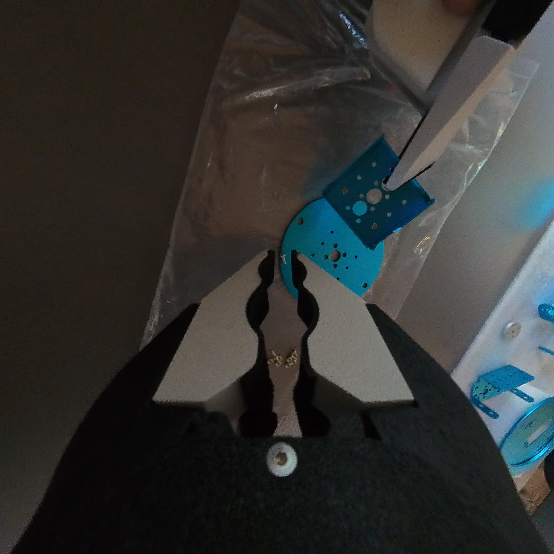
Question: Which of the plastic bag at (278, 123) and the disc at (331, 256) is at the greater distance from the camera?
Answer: the disc

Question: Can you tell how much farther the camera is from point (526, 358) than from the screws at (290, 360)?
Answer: roughly 8.4 cm

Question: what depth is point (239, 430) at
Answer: roughly 19.5 cm

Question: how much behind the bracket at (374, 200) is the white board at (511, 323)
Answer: roughly 10.1 cm

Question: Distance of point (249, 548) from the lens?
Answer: roughly 3.9 cm

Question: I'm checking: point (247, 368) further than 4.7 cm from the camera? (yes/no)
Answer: yes

